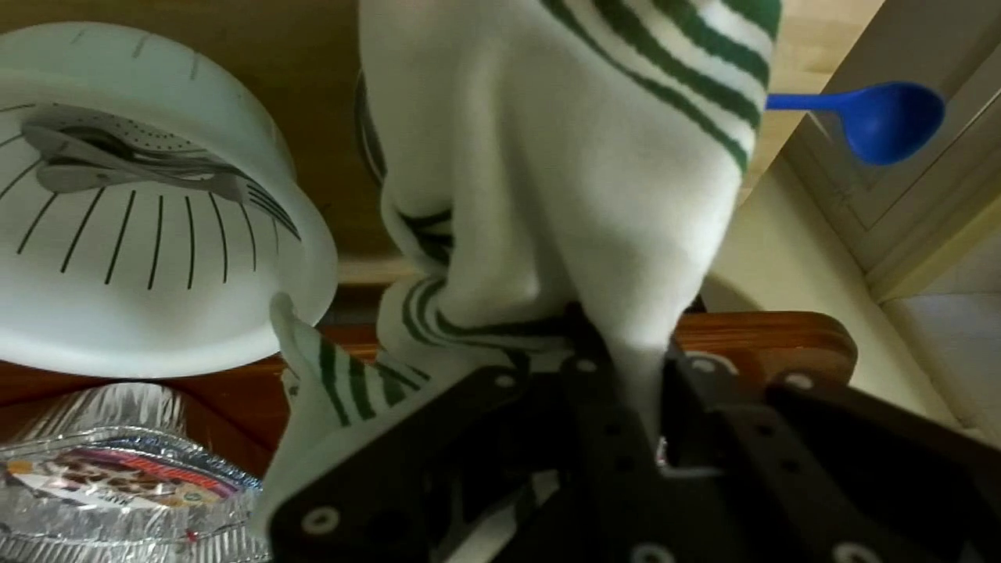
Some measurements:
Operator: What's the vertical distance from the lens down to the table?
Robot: ~0.414 metres
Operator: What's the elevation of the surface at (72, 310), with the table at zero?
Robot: ~0.117 metres
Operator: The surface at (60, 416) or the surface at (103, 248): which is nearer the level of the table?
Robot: the surface at (103, 248)
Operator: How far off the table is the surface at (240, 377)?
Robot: ~0.158 metres
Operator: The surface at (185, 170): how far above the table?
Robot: ~0.060 metres
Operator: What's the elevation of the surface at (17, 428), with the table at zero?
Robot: ~0.176 metres
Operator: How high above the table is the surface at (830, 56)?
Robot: ~0.000 metres
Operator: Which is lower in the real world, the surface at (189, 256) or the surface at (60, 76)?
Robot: the surface at (189, 256)
